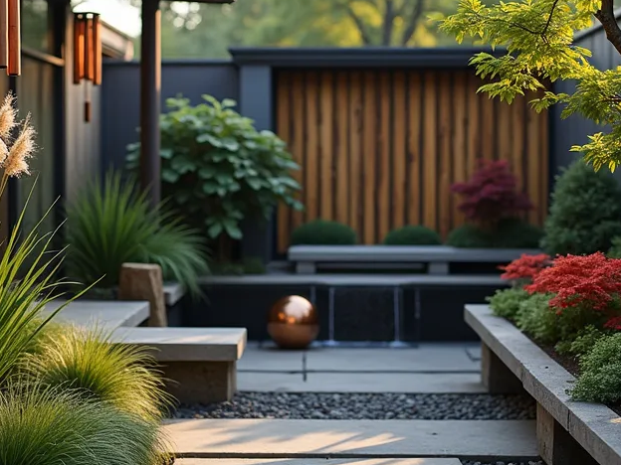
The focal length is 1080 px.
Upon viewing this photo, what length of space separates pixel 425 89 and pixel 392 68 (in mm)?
468

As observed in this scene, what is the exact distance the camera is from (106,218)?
830cm

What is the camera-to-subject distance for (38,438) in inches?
153

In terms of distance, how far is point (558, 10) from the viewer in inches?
219

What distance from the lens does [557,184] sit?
28.1 ft

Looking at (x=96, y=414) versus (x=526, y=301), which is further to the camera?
(x=526, y=301)

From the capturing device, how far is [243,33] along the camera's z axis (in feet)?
85.8

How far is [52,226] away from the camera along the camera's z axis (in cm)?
907

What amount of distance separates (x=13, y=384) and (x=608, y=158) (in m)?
3.05

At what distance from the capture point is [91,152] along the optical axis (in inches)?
422

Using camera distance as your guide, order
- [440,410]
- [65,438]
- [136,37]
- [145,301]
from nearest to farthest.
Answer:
[65,438]
[440,410]
[145,301]
[136,37]

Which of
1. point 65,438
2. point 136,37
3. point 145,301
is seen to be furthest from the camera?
point 136,37

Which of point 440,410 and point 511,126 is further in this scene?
point 511,126

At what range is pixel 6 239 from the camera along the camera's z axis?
25.5 feet

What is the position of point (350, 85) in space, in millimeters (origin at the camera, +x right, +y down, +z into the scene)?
(425, -1546, 11313)

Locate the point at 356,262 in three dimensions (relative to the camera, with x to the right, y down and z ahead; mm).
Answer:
(457, 298, 10708)

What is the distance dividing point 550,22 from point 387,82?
5830 mm

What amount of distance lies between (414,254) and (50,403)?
642 cm

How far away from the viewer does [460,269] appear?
10.5 meters

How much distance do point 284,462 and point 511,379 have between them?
2.41 metres

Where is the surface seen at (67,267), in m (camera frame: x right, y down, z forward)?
(-1.92, 0.28, 8.46)

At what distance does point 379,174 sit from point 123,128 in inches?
108

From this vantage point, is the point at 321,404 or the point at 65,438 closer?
the point at 65,438
